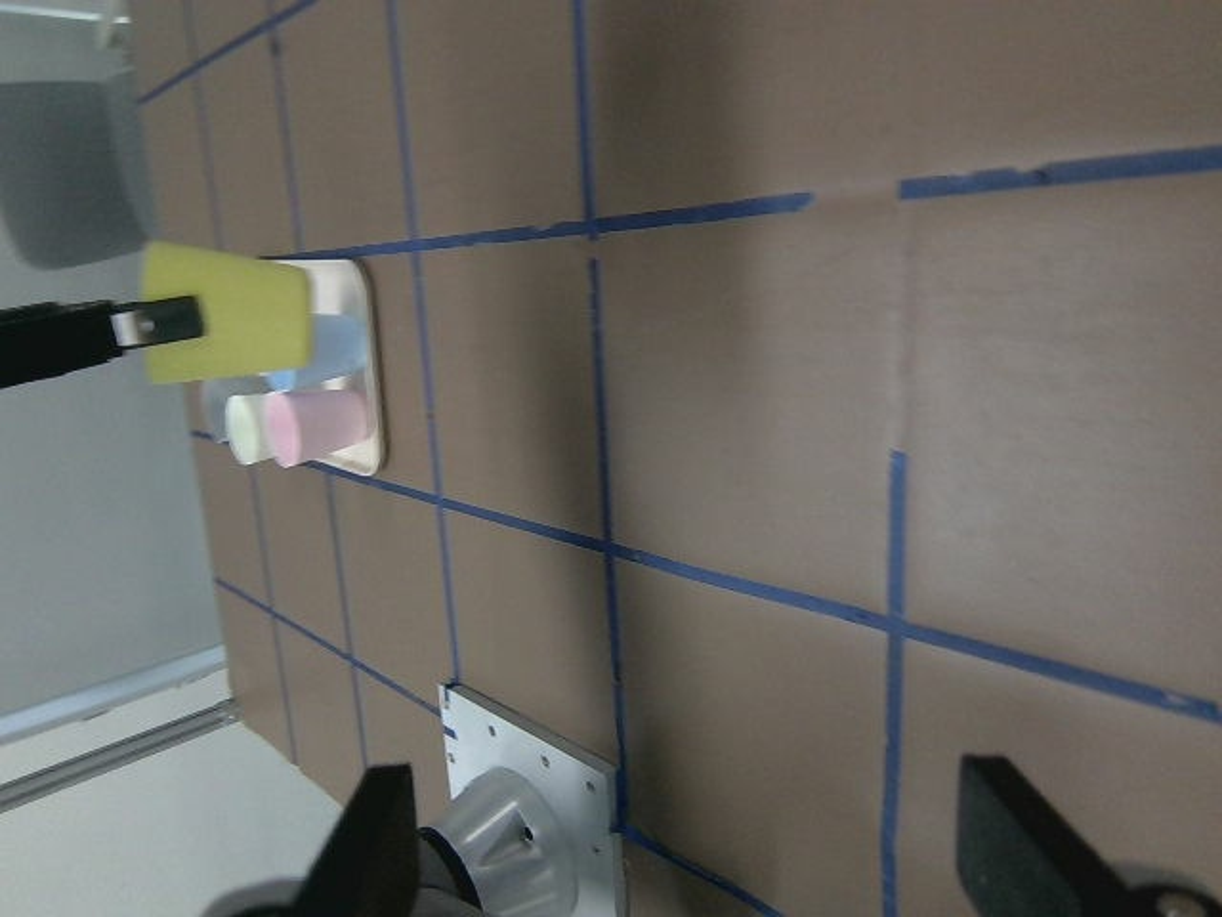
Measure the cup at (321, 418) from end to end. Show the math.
Actual size ≈ 9.7 cm
Opposite edges: (268, 433), (365, 406)
Apparent size = sqrt((365 - 268)^2 + (433 - 406)^2) = 101 px
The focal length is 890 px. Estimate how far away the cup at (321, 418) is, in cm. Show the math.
Distance from the camera = focal length * actual size / apparent size = 890 * 9.7 / 101 = 85.5 cm
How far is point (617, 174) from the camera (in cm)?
59.2
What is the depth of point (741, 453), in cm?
56.2
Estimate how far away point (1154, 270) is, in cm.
37.5
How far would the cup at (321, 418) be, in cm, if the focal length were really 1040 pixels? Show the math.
Distance from the camera = focal length * actual size / apparent size = 1040 * 9.7 / 101 = 99.9 cm
